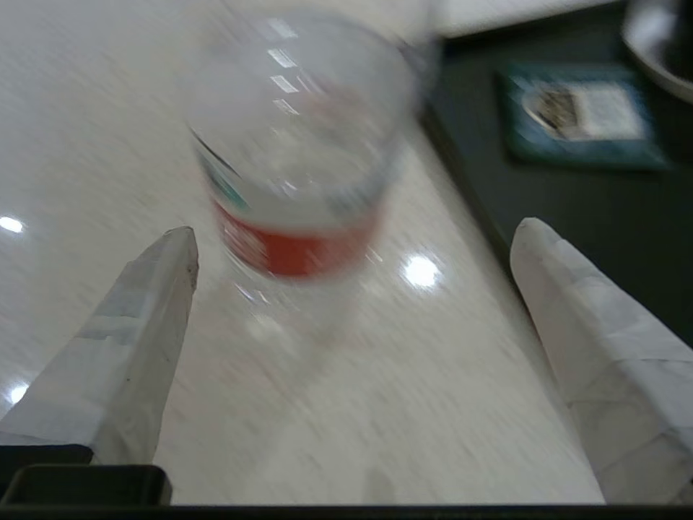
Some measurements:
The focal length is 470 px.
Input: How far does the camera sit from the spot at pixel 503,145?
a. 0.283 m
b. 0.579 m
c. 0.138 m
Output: a
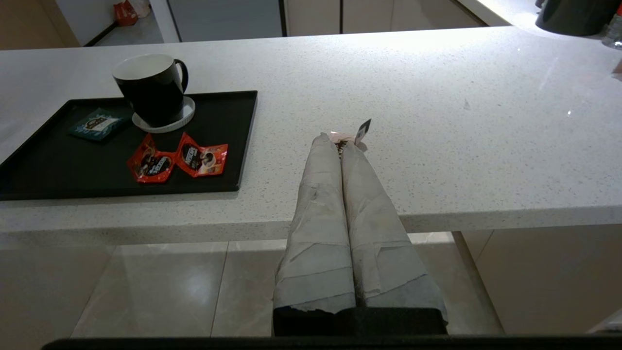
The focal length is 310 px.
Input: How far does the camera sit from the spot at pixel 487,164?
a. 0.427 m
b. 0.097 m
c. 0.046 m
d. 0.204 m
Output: a
